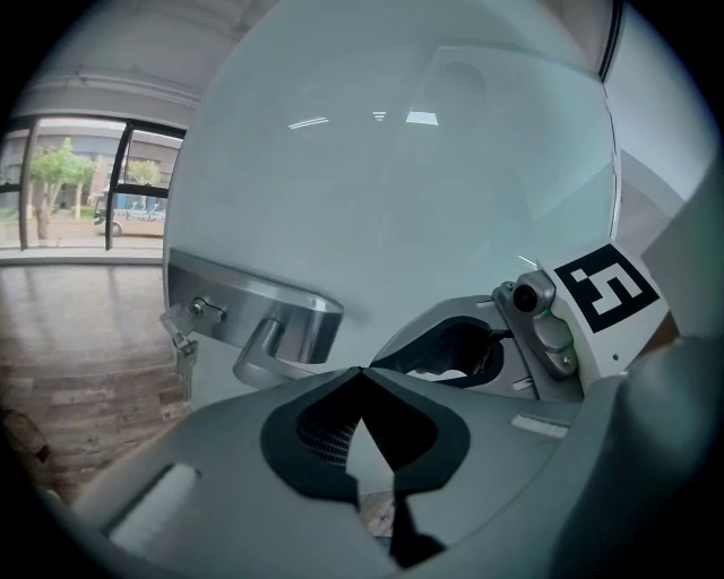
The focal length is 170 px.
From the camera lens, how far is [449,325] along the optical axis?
3.87 inches
